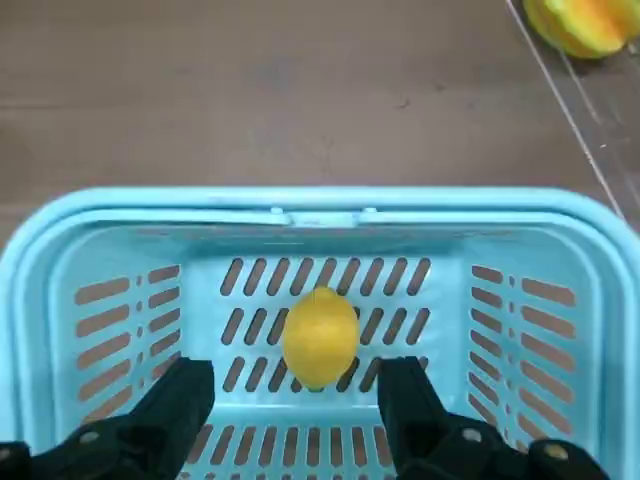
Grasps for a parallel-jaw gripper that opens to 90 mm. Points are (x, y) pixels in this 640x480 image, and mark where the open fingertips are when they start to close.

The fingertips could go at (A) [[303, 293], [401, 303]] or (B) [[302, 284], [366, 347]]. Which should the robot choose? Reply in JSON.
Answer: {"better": "B", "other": "slips"}

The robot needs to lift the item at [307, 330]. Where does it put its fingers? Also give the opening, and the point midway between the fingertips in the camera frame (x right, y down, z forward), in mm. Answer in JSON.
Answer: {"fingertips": [[272, 330], [370, 337]], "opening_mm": 85, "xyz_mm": [-2, 78, 336]}

